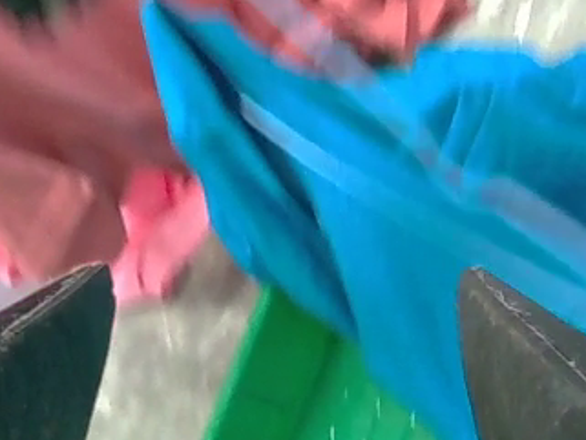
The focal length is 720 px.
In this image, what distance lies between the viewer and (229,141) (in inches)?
14.33

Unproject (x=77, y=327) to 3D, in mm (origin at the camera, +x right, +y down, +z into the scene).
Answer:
(-38, 19, 129)

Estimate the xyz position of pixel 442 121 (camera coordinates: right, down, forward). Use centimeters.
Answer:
(8.1, -5.3, 38.3)

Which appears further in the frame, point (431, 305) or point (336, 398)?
point (336, 398)

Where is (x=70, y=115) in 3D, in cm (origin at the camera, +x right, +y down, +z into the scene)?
(-15.2, -7.1, 48.9)

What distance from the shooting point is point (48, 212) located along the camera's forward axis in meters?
0.46

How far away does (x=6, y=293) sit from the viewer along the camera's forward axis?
84.2cm

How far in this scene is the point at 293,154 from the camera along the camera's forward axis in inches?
14.24

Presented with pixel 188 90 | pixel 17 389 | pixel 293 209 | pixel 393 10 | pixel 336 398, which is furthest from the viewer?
pixel 393 10

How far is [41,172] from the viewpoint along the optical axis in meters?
0.45

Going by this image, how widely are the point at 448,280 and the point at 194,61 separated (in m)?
0.16

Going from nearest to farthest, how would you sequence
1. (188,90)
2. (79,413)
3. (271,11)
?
(79,413)
(188,90)
(271,11)

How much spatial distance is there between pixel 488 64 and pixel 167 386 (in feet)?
1.21

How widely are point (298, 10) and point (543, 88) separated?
29.9 centimetres

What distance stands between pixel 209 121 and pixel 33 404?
257mm

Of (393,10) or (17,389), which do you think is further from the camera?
(393,10)

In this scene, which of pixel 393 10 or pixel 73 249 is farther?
pixel 393 10

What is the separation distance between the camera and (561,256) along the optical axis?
1.115ft

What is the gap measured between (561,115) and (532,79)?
0.089 feet

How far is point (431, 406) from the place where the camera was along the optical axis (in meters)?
0.35

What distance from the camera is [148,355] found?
626mm

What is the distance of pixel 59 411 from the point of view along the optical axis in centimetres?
12.0

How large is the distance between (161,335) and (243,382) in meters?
0.20
